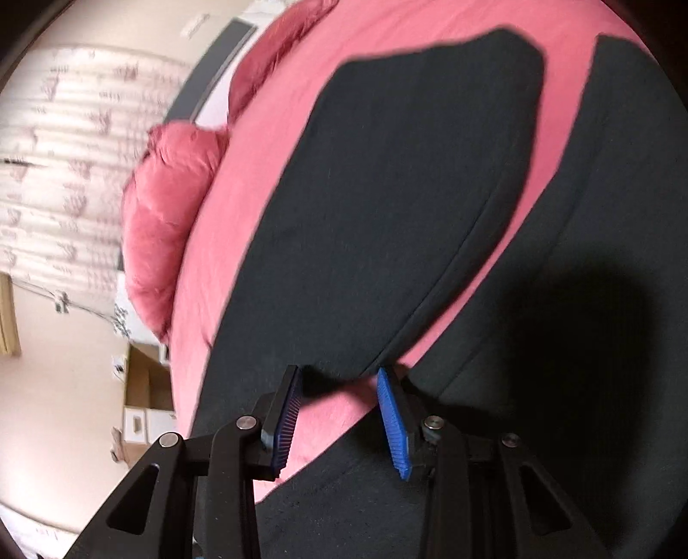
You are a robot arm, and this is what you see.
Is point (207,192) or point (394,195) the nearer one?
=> point (394,195)
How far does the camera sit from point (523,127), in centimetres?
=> 9.1 cm
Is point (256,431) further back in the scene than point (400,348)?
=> no
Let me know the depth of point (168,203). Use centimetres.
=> 81.0 cm
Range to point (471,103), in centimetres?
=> 11.2 cm
